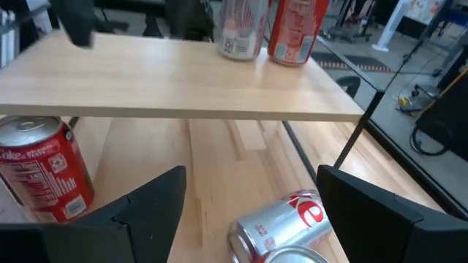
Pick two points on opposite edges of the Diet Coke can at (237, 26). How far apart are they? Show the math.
True size ≈ 6.2 cm
Edges: (218, 23), (263, 31)
Apparent size = √((263 − 218)² + (31 − 23)²) = 46 px
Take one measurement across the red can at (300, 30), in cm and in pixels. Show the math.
True size ≈ 6.1 cm
Edges: (273, 24), (316, 34)
Apparent size = √((316 − 273)² + (34 − 24)²) = 44 px
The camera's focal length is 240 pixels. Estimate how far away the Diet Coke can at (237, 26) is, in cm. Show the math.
Distance = focal length × true size / apparent size = 240 × 6.2 / 46 = 32.3 cm
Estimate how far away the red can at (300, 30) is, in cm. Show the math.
Distance = focal length × true size / apparent size = 240 × 6.1 / 44 = 33.3 cm
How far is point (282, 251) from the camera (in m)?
0.166
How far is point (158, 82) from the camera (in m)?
0.271
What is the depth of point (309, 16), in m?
0.306
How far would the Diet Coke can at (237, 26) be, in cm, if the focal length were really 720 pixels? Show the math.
Distance = focal length × true size / apparent size = 720 × 6.2 / 46 = 97.0 cm
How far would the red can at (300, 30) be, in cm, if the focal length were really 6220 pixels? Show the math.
Distance = focal length × true size / apparent size = 6220 × 6.1 / 44 = 862.3 cm
